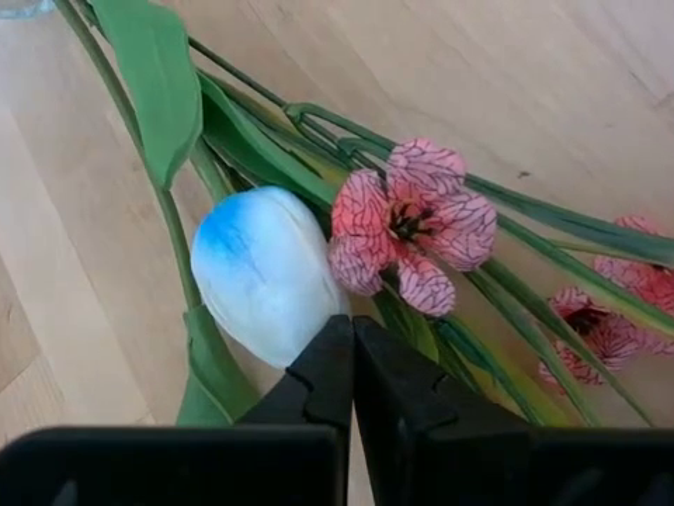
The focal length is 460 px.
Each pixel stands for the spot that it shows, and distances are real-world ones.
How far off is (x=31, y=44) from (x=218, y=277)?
0.574 ft

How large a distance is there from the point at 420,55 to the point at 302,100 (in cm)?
4.0

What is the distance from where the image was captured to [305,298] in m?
0.116

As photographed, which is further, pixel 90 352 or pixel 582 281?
pixel 90 352

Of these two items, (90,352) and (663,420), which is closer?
(663,420)

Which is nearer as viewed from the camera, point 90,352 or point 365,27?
point 365,27

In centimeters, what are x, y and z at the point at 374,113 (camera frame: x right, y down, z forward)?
(1.1, -4.3, 14.1)

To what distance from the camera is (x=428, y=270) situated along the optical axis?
0.112 meters

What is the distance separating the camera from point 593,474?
3.6cm

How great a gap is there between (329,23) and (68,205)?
137 mm

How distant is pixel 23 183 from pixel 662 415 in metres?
0.257

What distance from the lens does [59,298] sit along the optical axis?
0.195m

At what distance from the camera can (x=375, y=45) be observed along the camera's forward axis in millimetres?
141

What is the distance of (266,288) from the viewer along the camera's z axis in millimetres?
117

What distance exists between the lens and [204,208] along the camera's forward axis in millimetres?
166

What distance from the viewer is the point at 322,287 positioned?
0.118 metres

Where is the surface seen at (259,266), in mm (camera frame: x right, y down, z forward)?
(-21, 4, 117)

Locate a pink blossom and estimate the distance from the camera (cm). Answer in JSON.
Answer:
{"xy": [412, 224], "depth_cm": 11.6}
